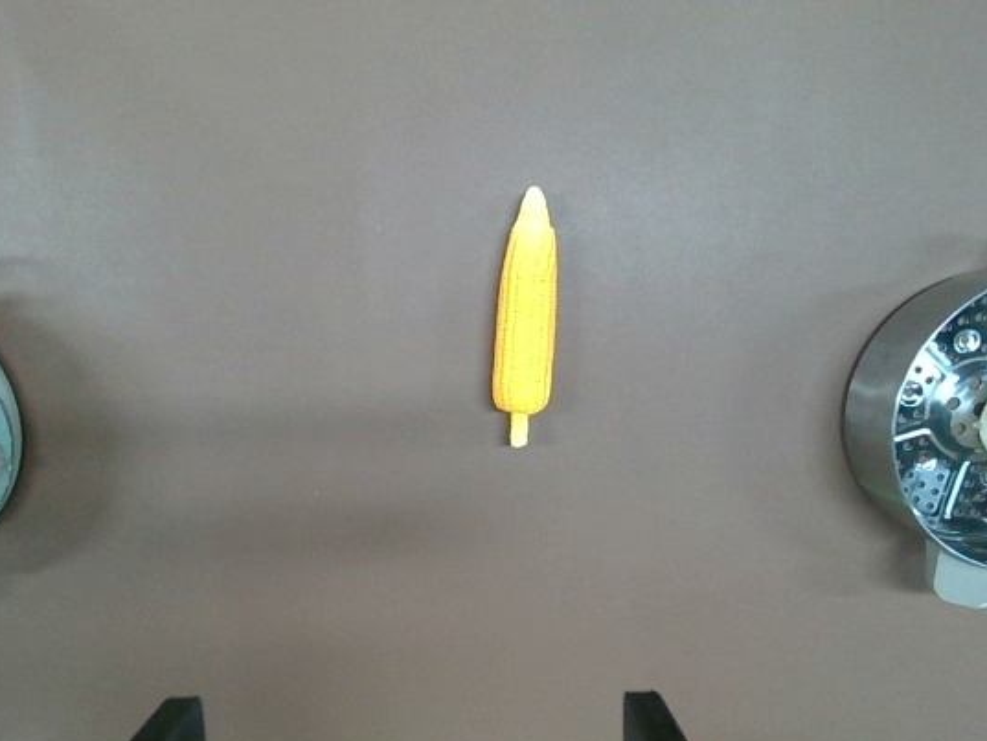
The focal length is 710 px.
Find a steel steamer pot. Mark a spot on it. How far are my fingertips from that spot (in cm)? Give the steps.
Where the fingertips would meet: at (416, 703), depth: about 16.4 cm
Steel steamer pot: at (873, 398), depth: about 57.8 cm
Forward = object depth - fingertip depth = 57.8 - 16.4 = 41.4 cm
Right of the fingertips: about 34.6 cm
Down from the fingertips: about -9.7 cm
Distance = sqrt(forward^2 + right^2 + down^2) = sqrt(41.4^2 + 34.6^2 + (-9.7)^2) = 54.8 cm
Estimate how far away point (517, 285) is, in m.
0.57
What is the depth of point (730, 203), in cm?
58.6
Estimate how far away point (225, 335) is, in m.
0.62
